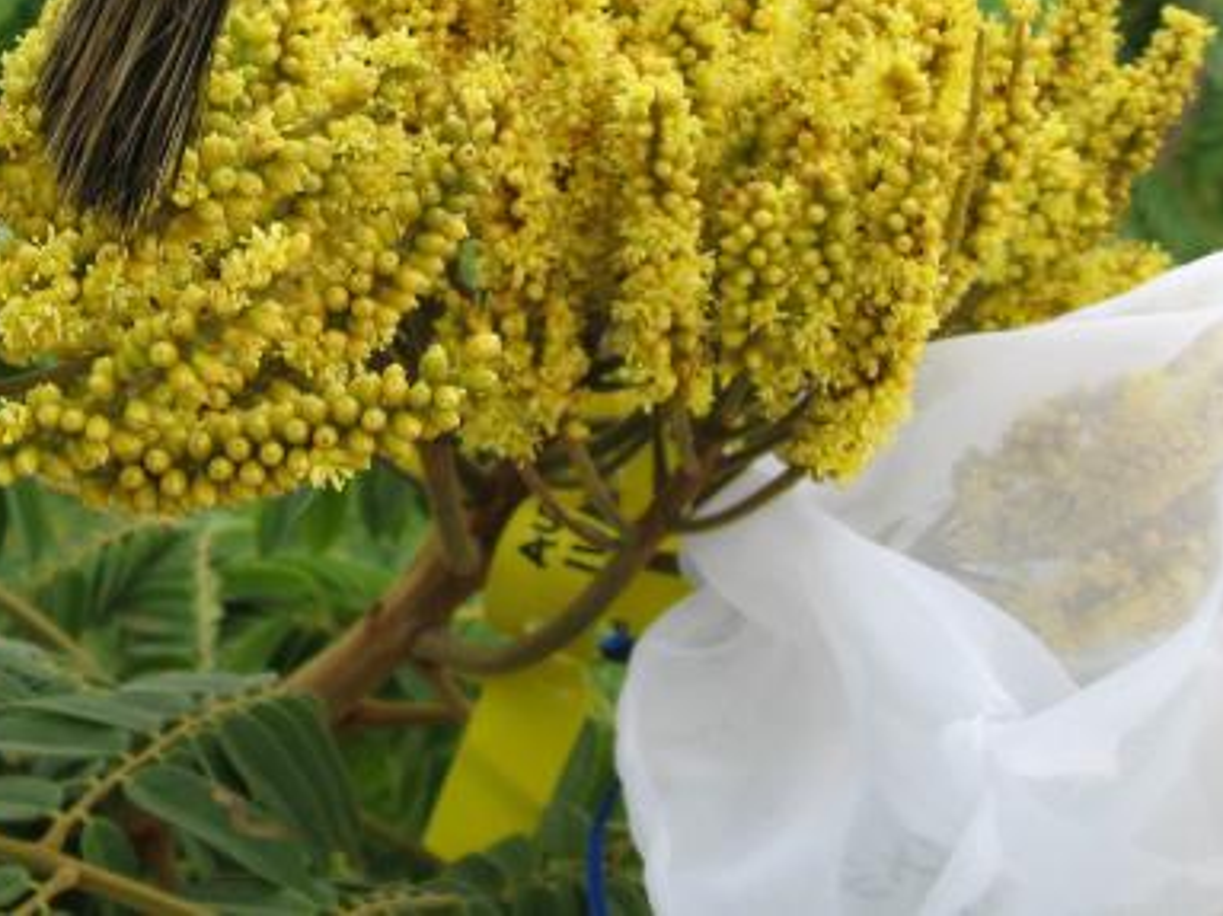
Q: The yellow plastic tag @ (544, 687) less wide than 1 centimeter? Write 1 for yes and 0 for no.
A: 0
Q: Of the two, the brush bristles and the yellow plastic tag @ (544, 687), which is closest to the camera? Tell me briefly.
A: Should be the brush bristles.
